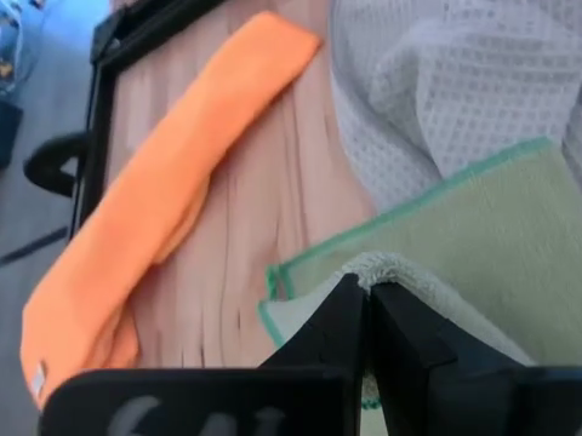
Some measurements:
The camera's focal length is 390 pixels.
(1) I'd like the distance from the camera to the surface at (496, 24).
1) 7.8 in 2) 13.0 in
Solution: 1
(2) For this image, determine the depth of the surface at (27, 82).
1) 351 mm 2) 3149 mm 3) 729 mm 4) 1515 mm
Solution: 2
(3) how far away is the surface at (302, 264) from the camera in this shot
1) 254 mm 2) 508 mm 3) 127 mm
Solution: 1
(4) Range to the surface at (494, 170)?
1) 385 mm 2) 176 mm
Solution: 2
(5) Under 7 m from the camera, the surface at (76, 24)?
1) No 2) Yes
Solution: 2
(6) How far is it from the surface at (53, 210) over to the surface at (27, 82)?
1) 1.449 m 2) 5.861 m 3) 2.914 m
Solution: 1
